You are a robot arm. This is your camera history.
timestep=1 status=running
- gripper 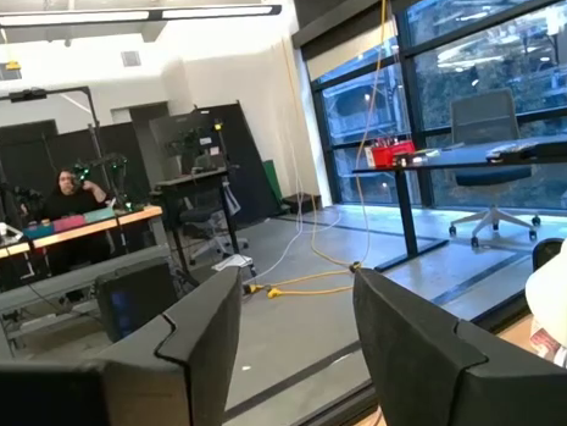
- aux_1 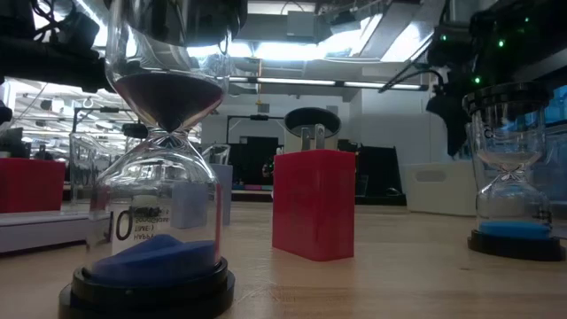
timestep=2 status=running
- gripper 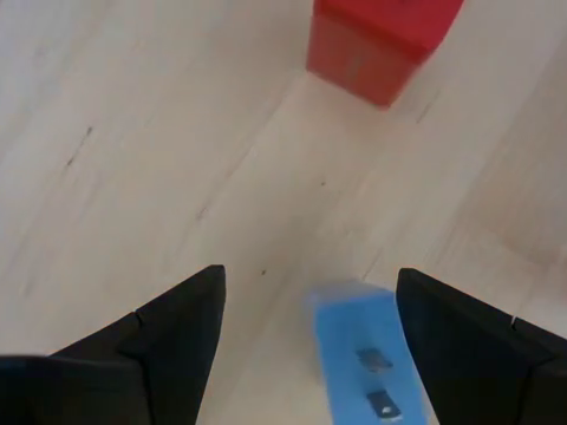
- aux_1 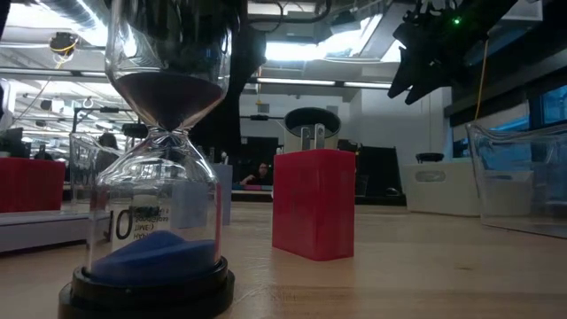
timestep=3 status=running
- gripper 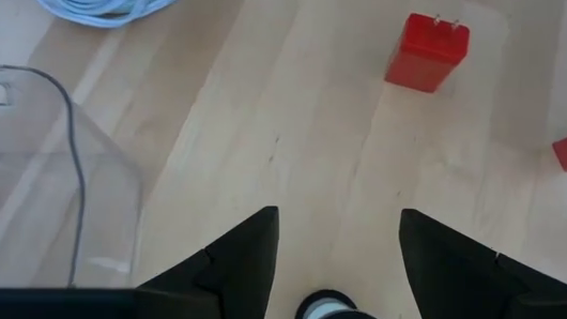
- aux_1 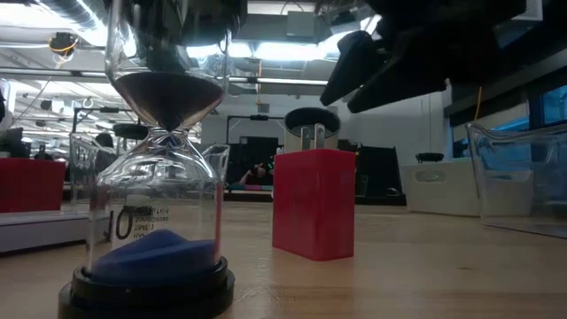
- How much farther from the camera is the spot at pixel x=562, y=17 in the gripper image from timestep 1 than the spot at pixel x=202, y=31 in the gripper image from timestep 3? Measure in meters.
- 2.72 meters
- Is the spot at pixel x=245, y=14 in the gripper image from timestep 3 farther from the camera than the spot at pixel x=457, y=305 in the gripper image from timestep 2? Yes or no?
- yes
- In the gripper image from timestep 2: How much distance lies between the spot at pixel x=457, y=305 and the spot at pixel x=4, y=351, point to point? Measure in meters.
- 0.18 meters
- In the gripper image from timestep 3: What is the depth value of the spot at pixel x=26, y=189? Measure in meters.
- 0.26 meters
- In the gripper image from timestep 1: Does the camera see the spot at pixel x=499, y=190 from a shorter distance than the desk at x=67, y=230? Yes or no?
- no
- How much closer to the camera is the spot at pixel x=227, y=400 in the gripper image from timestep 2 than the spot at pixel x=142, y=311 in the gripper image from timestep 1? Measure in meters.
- 2.36 meters
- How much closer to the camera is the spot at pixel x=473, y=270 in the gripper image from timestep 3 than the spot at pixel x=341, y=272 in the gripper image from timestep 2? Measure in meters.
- 0.11 meters
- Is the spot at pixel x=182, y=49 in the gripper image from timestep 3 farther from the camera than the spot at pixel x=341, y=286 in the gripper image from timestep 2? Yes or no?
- yes
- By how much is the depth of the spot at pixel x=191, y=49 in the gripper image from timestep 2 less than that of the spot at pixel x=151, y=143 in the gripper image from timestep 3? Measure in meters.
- 0.10 meters
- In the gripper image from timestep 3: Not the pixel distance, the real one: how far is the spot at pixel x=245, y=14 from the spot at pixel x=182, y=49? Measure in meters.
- 0.06 meters
